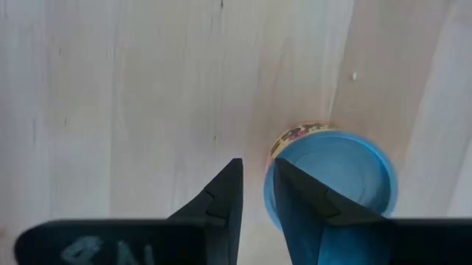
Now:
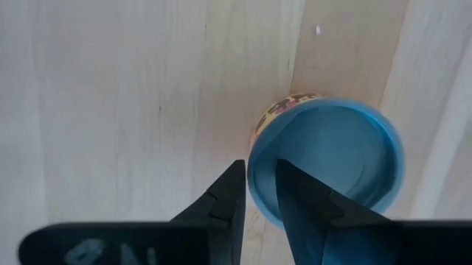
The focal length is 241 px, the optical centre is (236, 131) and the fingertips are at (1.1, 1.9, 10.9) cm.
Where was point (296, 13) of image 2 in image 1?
[335, 62]
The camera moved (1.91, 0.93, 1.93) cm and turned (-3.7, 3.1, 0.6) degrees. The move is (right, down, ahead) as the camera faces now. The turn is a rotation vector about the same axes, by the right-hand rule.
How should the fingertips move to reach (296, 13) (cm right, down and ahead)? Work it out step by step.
In image 1: (335, 62)
Lens distortion: small
With the camera's turn undone = (335, 62) rotated by (3.7, -3.1, -0.6) degrees = (321, 45)
Disparity in y = 45 − 13 = 32 px
Pixels from centre = 45 − 131 = -86 px
Depth = (focal length × move down − pixels from centre × move ahead) / disparity = (241 × 0.93 − (-86) × 1.93) / 32 = (224.13 − (-165.98)) / 32 = 390.11 / 32 = 12.2 cm
Right of the camera = (x − centre x) × depth / focal length = (296 − 236) × 12.2 / 241 = 3.0 cm
Down from the camera = (y − centre y) × depth / focal length = (13 − 131) × 12.2 / 241 = -6.0 cm
Offset = (right, down, depth) − fingertips = (3.0, -6.0, 12.2) − (1.1, 1.9, 10.9) = (1.9, -7.9, 1.3) cm
Would the fingertips close on that exact spot? no
